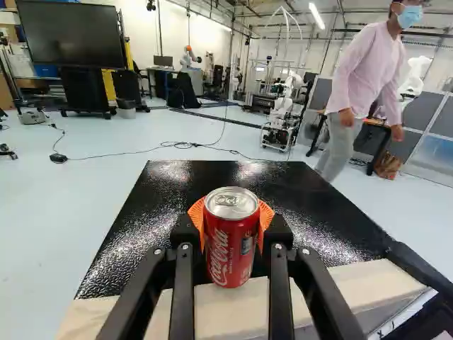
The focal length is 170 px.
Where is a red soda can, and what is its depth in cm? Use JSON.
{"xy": [232, 241], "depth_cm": 16.2}
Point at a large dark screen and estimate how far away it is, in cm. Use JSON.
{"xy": [67, 36], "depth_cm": 255.1}
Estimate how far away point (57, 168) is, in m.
1.73
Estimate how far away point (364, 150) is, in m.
2.91
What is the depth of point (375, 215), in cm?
165.5
